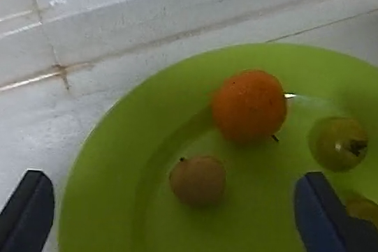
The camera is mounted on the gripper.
teleop here, will the small brownish fruit @ (197, 181) fit between the pads at 1cm open? (Y/N) N
If I'm looking through this camera, how far away is the small brownish fruit @ (197, 181) (cm)? 19.7cm
